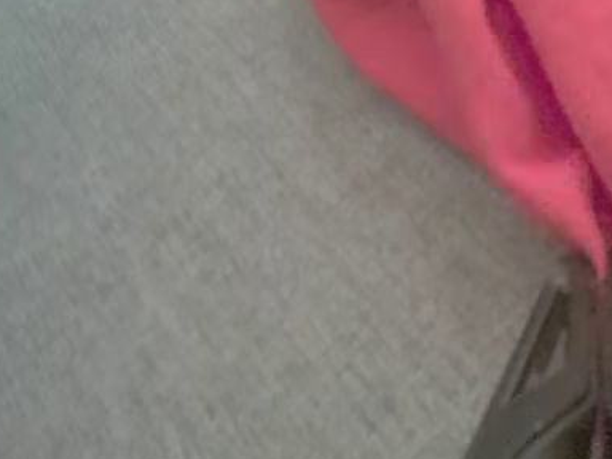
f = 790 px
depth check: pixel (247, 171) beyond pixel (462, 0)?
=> yep
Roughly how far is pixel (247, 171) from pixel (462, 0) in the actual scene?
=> roughly 0.054 m
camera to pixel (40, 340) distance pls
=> roughly 0.153 m
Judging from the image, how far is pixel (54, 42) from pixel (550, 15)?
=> roughly 0.134 m
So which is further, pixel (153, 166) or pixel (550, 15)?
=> pixel (153, 166)
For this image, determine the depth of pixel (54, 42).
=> roughly 0.204 m
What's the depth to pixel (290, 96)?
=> roughly 0.156 m
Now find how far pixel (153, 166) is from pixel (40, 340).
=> roughly 0.035 m
